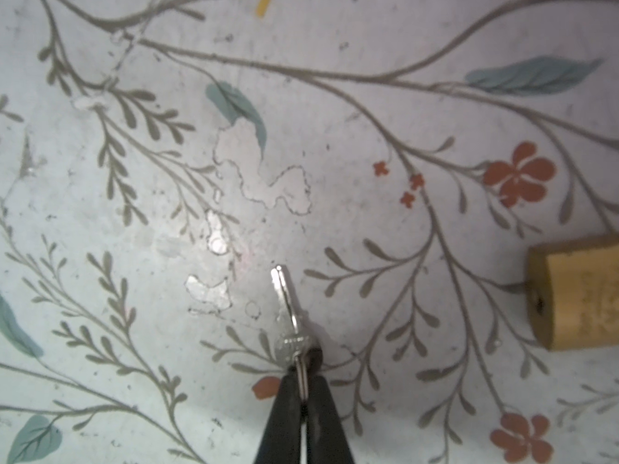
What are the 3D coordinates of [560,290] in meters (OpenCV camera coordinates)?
(0.058, 0.013, 0.073)

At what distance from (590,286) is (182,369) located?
0.115 metres

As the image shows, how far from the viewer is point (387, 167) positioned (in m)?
0.080

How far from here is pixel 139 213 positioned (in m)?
0.091

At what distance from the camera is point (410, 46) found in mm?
73

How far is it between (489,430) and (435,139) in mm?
83

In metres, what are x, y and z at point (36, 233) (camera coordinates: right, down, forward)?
(-0.086, 0.000, 0.097)

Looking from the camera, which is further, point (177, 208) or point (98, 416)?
point (98, 416)

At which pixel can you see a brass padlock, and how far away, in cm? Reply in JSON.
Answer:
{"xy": [599, 290], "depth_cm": 7.2}

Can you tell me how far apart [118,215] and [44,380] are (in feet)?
0.224

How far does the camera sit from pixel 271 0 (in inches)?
2.89

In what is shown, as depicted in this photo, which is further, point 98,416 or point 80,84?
point 98,416

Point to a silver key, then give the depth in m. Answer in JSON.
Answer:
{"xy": [288, 305], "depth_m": 0.093}

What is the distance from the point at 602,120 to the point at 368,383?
8.8 centimetres

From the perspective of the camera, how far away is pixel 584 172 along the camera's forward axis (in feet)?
0.249

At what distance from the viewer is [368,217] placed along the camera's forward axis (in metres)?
0.084

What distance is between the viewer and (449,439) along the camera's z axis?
99mm

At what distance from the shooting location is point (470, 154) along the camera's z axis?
0.254ft
